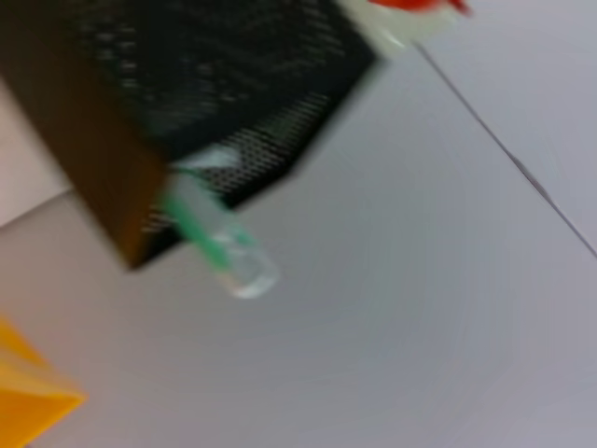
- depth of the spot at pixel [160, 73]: 5.2 in
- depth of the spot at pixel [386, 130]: 17.5 in
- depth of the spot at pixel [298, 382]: 14.4 in
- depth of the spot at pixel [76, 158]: 6.5 in
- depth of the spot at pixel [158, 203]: 5.5 in
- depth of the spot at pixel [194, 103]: 5.1 in
